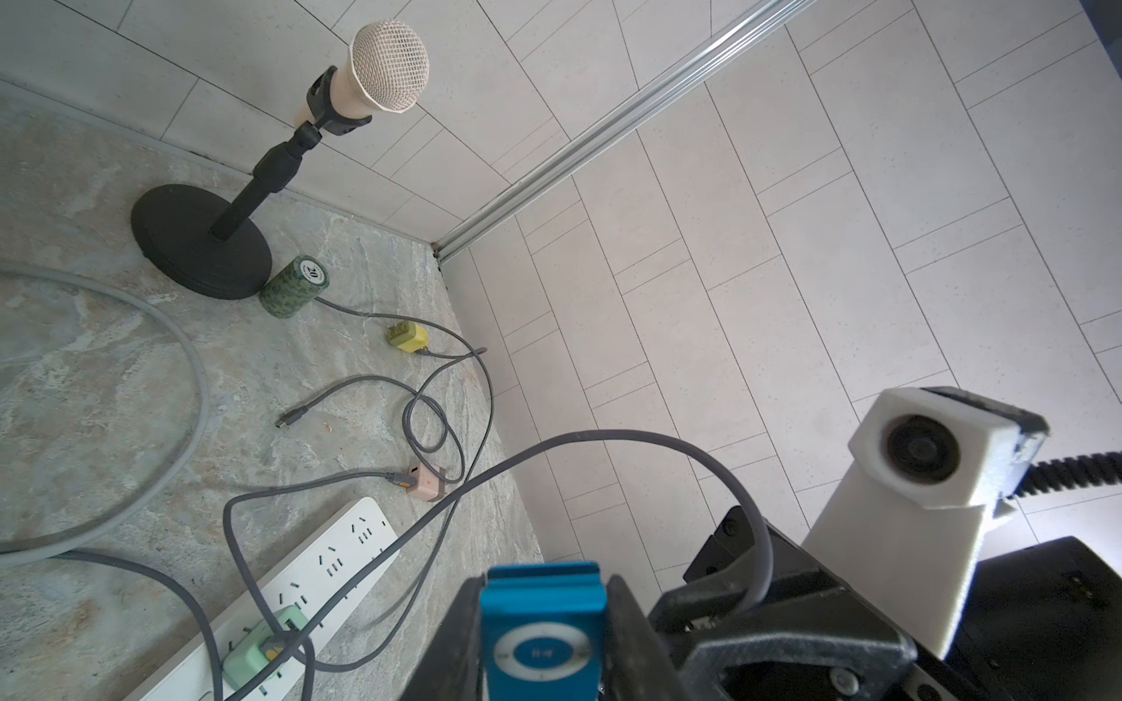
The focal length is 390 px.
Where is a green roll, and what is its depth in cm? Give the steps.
Location: (295, 287)
Edges: (267, 311), (321, 264)
Span in pixels = √((321 - 267)² + (311 - 264)²) = 72 px
Real span ≈ 7.5 cm
Distance from the camera = focal length · real span / span in pixels = 390 · 7.5 / 72 = 40.6 cm
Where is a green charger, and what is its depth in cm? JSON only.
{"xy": [257, 652], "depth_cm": 25.5}
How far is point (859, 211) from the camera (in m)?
0.57
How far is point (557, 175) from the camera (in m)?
0.72
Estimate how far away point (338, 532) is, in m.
0.38
